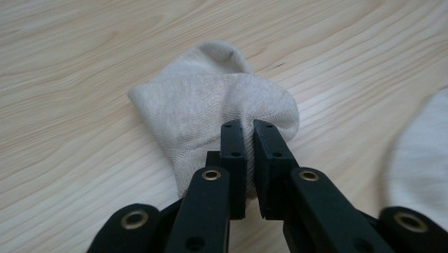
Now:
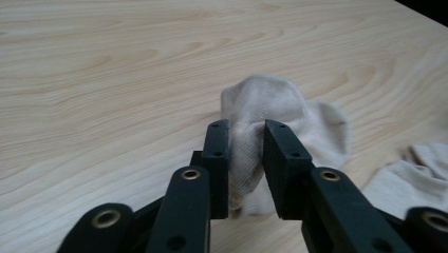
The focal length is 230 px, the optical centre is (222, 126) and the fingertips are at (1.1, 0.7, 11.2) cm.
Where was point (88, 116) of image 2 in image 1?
[105, 92]
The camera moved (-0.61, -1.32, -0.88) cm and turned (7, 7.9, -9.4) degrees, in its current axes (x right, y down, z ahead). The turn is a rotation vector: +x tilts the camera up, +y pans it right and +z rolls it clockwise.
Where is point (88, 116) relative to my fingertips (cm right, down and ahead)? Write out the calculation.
In image 1: (105, 92)
Lens distortion: small
Corrected for the turn = (105, 92) rotated by (-7, -7.9, 9.4) degrees = (70, 96)
Parallax in y = 96 − 116 = -20 px
Pixels from centre = 96 − 126 = -30 px
Depth = (focal length × move down − pixels from centre × move ahead) ÷ parallax = (230 × (-1.32) − (-30) × (-0.88)) ÷ (-20) = (-303.6 − 26.4) ÷ (-20) = -330 ÷ (-20) = 16.5 cm
Right of the camera ≈ -9.8 cm
Down from the camera ≈ -0.7 cm
Offset = (right, down, depth) − fingertips = (-9.8, -0.7, 16.5) − (1.1, 0.7, 11.2) = (-10.9, -1.4, 5.3) cm
Between the fingers? no
